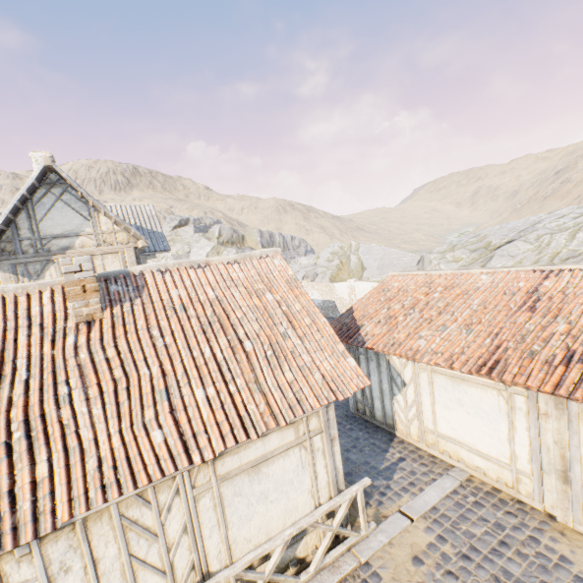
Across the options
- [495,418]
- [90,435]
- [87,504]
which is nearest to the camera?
[87,504]

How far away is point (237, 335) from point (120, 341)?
217 cm

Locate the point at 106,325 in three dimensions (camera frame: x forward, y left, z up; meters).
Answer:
(5.84, 3.50, -0.66)

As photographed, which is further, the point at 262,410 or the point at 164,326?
the point at 164,326

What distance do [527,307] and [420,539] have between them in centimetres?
535

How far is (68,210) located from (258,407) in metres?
10.2

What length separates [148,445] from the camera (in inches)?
182

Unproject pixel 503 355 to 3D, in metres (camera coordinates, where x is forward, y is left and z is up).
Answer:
(6.19, -4.09, -1.24)

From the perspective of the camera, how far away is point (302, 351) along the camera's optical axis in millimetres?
6627

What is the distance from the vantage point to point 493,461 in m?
7.13

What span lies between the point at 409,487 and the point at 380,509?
3.26 ft

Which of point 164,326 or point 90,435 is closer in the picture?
point 90,435

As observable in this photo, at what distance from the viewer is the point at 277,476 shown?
220 inches

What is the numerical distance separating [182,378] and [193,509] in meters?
2.02

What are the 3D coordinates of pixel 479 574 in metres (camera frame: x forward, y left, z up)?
(5.43, -3.19, -4.83)

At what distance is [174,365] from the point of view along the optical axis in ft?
18.7

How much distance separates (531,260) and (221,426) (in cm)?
1770

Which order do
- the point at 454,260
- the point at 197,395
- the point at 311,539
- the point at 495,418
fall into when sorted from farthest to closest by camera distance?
the point at 454,260 → the point at 495,418 → the point at 311,539 → the point at 197,395

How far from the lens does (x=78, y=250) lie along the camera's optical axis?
35.8 feet

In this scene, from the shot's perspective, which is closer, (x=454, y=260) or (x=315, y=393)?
(x=315, y=393)

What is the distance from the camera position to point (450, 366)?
658 centimetres

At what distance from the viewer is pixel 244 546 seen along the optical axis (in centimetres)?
528

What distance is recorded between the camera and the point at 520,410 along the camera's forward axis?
6.47m
